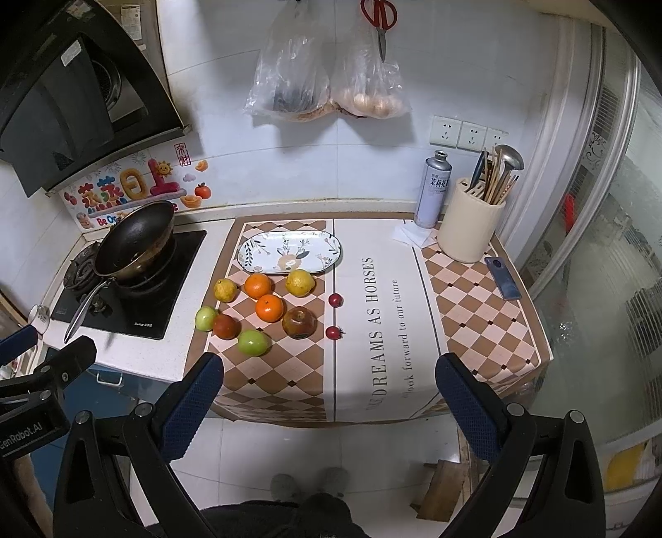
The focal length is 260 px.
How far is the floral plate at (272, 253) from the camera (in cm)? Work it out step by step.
True size: about 28.0 cm
Edges: (237, 253), (340, 250)
Apparent size = sqrt((340 - 237)^2 + (253 - 250)^2) = 103 px
Depth = focal length * true size / apparent size = 260 * 28.0 / 103 = 70.7 cm
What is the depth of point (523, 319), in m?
0.519
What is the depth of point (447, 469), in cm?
77.7
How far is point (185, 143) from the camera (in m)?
0.588
